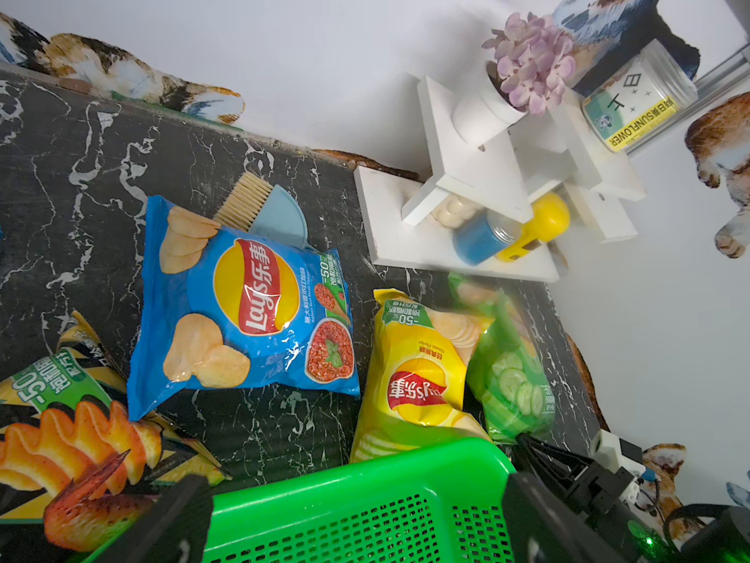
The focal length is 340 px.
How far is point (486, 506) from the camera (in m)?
0.355
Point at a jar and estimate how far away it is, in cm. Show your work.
Position in the image: (648, 92)
Edge pixels: (616, 73), (658, 125)
Apparent size = √((658 - 616)² + (125 - 73)²) = 67 px
Physical size ≈ 7.8 cm
Depth = focal length · physical size / apparent size = 340 · 7.8 / 67 = 39.6 cm
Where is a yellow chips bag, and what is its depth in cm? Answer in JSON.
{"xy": [410, 415], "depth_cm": 34.0}
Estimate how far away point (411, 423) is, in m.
0.337
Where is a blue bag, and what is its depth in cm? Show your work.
Position in the image: (271, 291)
Edge pixels: (143, 308), (346, 286)
Apparent size = √((346 - 143)² + (308 - 286)²) = 204 px
Physical size ≈ 18.9 cm
Depth = focal length · physical size / apparent size = 340 · 18.9 / 204 = 31.5 cm
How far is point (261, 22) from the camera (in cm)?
36.0
